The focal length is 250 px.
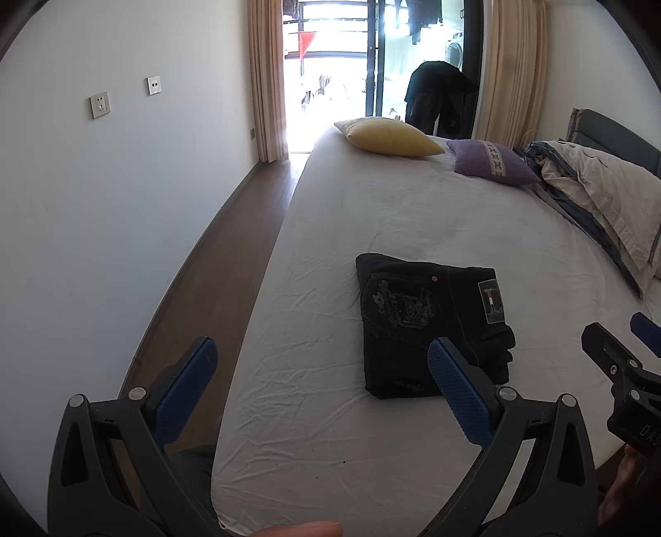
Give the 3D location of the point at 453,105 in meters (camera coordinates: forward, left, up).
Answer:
(1.668, -1.116, 1.357)

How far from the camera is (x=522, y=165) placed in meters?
0.773

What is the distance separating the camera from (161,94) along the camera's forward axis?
108.0cm

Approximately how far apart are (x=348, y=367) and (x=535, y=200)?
0.999 metres

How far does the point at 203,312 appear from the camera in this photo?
1.338 metres

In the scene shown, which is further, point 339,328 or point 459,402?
point 339,328

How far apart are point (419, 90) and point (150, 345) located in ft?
9.138

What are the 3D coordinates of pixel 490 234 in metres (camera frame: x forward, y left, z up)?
(0.540, -0.420, 0.074)

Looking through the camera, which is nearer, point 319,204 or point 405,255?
point 405,255

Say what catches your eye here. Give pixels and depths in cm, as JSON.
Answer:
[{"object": "white bed sheet", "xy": [372, 231], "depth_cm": 54.3}]

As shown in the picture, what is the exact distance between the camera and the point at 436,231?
0.538 m

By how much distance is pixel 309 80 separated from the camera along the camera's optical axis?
113.65 inches

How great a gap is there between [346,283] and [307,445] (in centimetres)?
27.5

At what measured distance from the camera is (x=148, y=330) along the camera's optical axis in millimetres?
1163

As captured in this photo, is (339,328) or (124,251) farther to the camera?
(124,251)

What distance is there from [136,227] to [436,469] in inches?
60.68

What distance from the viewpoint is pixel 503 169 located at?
798 millimetres

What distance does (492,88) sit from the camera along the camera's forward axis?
4.825ft
